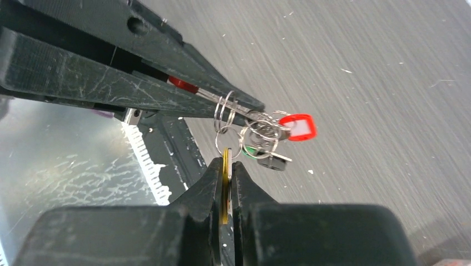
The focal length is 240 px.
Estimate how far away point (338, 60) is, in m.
0.54
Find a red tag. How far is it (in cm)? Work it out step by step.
Position in the image: (300, 121)
Opposite edges: (294, 114), (301, 141)
Size in the image = √((301 - 294)² + (141 - 114)²) = 28 px
True size ≈ 1.9 cm
Depth = focal length × true size / size in the image = 240 × 1.9 / 28 = 16.3 cm
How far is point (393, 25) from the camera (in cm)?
54.9
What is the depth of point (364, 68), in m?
0.54
